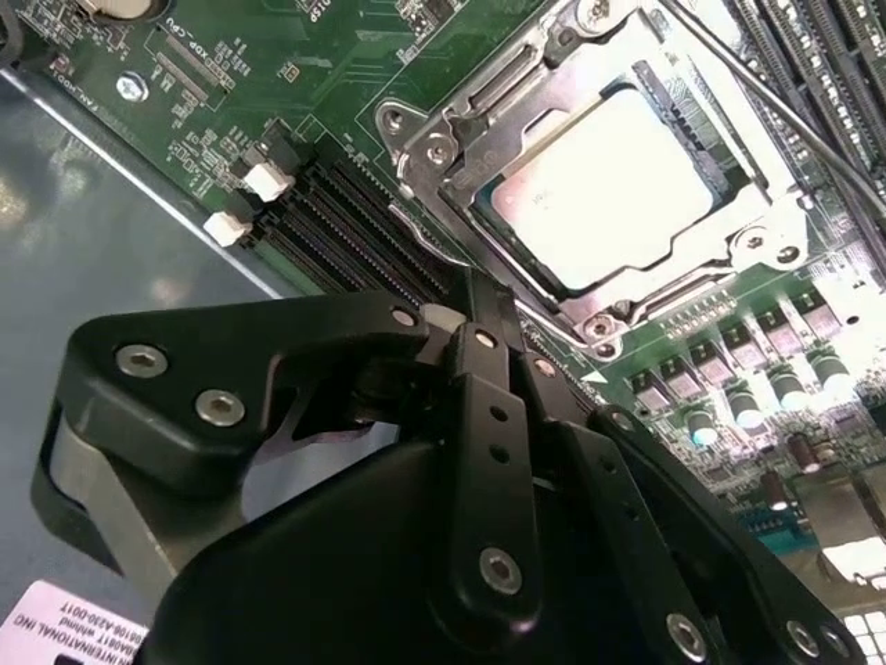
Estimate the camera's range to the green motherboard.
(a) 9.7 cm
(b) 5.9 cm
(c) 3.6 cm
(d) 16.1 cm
d
